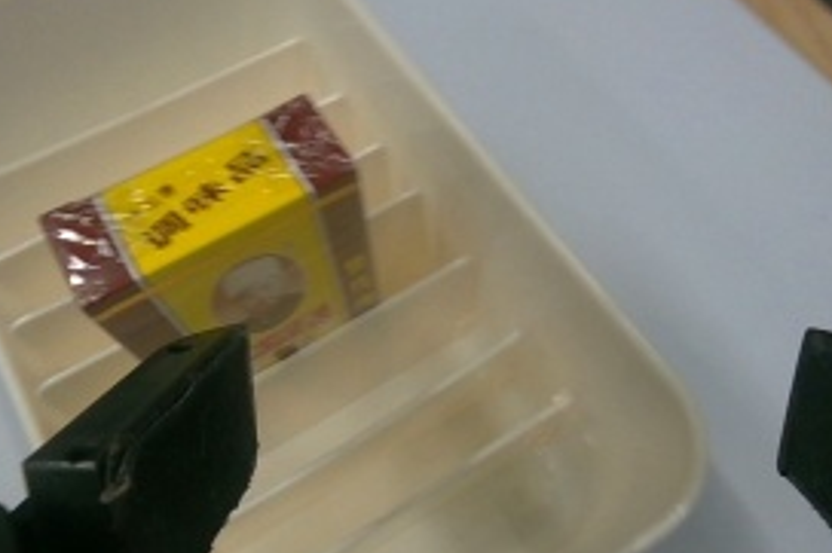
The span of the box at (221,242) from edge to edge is 5.7 centimeters.
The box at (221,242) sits 12.8 centimeters from the camera.
